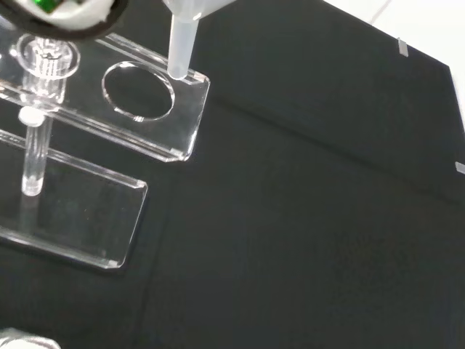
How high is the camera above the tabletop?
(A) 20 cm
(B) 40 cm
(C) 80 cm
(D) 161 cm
(B)
